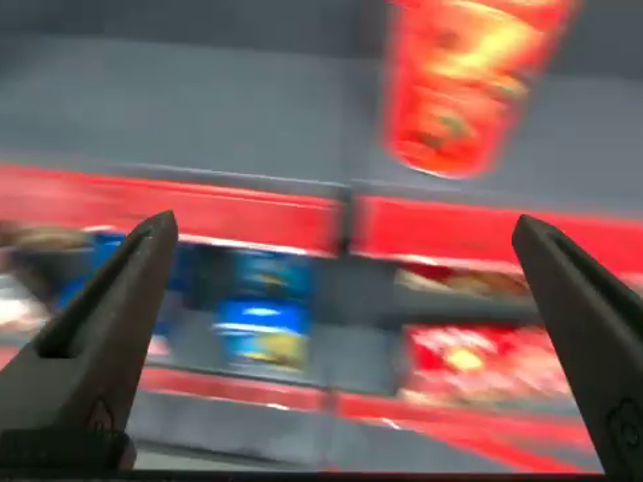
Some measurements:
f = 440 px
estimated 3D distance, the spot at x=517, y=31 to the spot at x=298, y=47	20 centimeters.
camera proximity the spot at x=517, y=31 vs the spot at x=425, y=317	The spot at x=517, y=31.
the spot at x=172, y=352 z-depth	62 centimeters.
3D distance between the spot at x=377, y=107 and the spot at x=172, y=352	48 centimeters.
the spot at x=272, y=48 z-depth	35 centimeters.
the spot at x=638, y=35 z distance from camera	36 centimeters.
